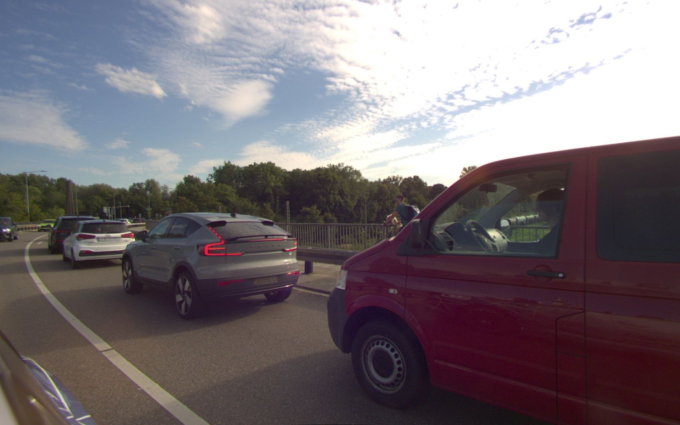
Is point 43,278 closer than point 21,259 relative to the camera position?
Yes

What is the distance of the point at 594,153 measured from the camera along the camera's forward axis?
80.8 inches

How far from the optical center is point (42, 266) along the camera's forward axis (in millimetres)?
11701

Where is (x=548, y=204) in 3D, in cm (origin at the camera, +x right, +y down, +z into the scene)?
(145, -4, 240)

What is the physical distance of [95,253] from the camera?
35.2 ft

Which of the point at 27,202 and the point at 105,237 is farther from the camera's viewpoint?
the point at 27,202

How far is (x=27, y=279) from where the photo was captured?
894 centimetres

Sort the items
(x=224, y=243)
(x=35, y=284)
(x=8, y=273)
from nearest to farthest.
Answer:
(x=224, y=243) → (x=35, y=284) → (x=8, y=273)

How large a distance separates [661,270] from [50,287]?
1025cm

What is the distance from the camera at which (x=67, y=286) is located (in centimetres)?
802

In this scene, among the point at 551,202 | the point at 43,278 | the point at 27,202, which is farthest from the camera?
the point at 27,202

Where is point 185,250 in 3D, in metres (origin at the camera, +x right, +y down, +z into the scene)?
(-2.18, 0.56, 5.16)

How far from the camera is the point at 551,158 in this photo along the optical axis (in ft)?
7.19

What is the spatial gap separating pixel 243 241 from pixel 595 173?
4.15 m

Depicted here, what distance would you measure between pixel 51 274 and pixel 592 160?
1238 centimetres

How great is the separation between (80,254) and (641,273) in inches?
499

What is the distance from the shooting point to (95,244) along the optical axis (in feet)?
35.5

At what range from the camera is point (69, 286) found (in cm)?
803

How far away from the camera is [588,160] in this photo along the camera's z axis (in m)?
2.09

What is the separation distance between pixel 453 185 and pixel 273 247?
3.44 metres

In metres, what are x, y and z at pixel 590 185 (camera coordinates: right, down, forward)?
(1.47, -0.15, 2.04)

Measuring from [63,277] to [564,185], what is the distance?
36.9ft

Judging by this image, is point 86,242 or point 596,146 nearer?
point 596,146
